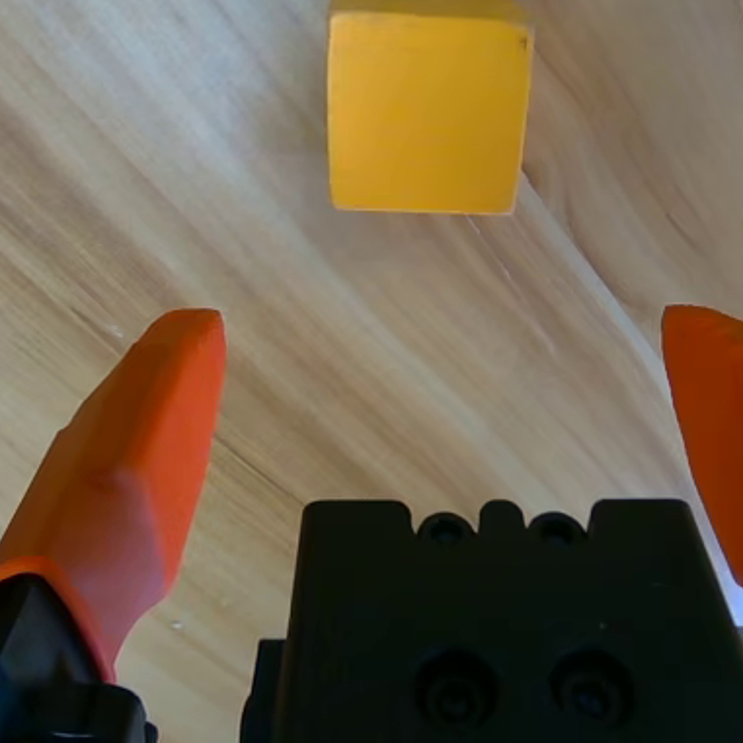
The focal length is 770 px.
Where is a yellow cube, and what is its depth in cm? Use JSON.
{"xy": [430, 98], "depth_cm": 14.5}
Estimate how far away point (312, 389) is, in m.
0.227
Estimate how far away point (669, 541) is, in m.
0.078
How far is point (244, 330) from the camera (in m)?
0.216
